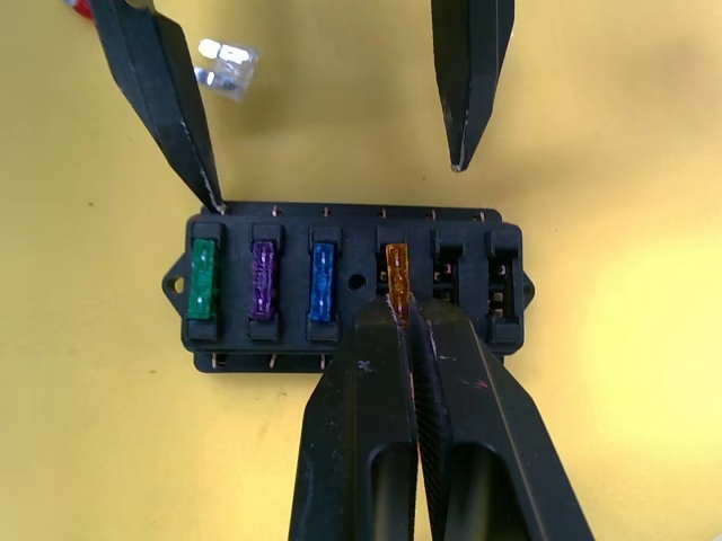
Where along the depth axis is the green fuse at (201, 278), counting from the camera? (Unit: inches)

4.7 inches

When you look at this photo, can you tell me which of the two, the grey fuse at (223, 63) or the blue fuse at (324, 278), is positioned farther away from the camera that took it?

the grey fuse

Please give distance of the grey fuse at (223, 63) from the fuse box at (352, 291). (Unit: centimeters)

8.5 centimeters

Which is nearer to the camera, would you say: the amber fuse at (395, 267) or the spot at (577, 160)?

the amber fuse at (395, 267)

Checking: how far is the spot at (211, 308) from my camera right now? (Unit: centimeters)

11.8 centimeters

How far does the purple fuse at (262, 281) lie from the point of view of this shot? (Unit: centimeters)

12.0 centimeters

